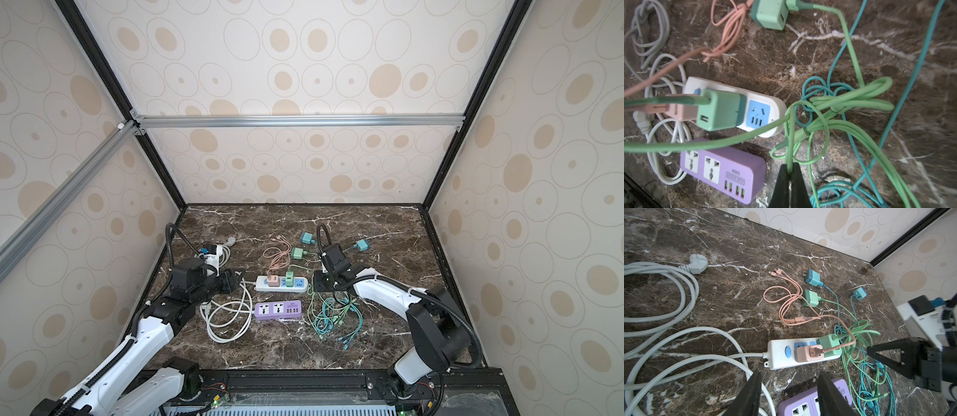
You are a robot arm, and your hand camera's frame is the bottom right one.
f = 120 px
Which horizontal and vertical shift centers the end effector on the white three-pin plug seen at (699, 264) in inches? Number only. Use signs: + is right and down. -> -7.3, -2.5
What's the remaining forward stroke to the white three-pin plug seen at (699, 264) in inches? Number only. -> 7.9
